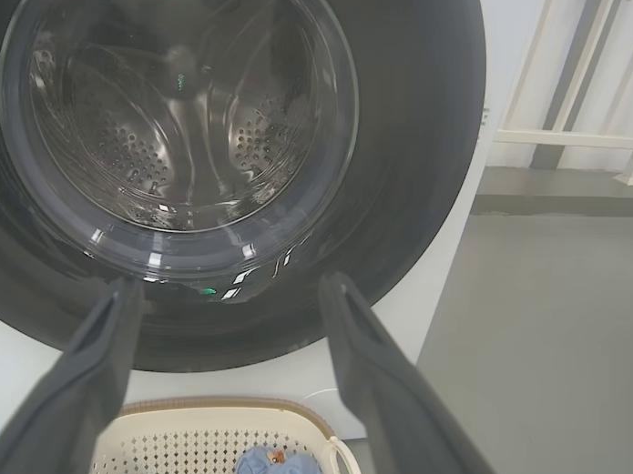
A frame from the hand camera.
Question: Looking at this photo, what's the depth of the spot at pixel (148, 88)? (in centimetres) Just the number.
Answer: 35.9

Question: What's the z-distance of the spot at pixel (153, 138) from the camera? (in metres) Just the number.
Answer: 0.386

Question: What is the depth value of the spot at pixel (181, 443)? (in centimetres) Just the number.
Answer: 52.0

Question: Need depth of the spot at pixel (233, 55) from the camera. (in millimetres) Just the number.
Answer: 360

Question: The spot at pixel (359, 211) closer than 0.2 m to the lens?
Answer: No.

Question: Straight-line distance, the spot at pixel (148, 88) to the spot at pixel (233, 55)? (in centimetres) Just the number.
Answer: 7.9

